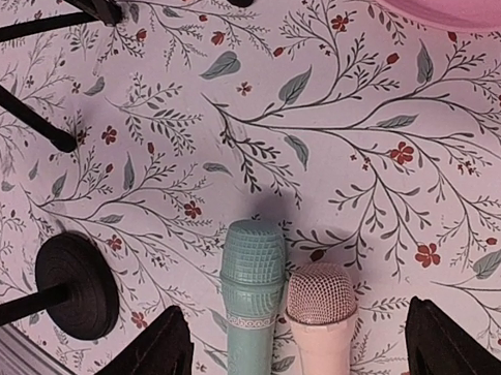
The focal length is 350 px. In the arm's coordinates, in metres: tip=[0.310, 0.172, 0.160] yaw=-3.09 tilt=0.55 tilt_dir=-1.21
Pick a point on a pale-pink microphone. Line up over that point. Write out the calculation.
Pale-pink microphone: at (321, 305)
Spot straight below the gripper: (337, 233)
Error right in the image ≈ -0.007 m
Error up in the image ≈ -0.038 m
Image right, in the arm's axes = (cos(yaw), sin(yaw)) = (cos(-3.09), sin(-3.09)) = (-0.999, -0.052)
Image up, in the arm's axes = (-sin(yaw), cos(yaw)) = (0.052, -0.999)
Move = error right × image right + error up × image up = -0.007 × (-0.999, -0.052) + (-0.038) × (0.052, -0.999) = (0.005, 0.038) m
New position = tip + move = (0.310, 0.172) + (0.005, 0.038) = (0.315, 0.210) m
Distance to move = √(0.005² + 0.038²) = 0.038 m
Lined up before moving (within 0.02 m)? 0.038 ≥ 0.02, so no
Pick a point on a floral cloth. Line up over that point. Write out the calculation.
Floral cloth: at (443, 163)
Spot straight below the gripper: (337, 233)
Error right in the image ≈ 0.076 m
Error up in the image ≈ 0.046 m
Image right, in the arm's axes = (cos(yaw), sin(yaw)) = (cos(-3.09), sin(-3.09)) = (-0.999, -0.052)
Image up, in the arm's axes = (-sin(yaw), cos(yaw)) = (0.052, -0.999)
Move = error right × image right + error up × image up = 0.076 × (-0.999, -0.052) + 0.046 × (0.052, -0.999) = (-0.074, -0.050) m
New position = tip + move = (0.310, 0.172) + (-0.074, -0.050) = (0.236, 0.122) m
Distance to move = √((-0.074)² + (-0.050)²) = 0.089 m
Lined up before moving (within 0.02 m)? 0.089 ≥ 0.02, so no
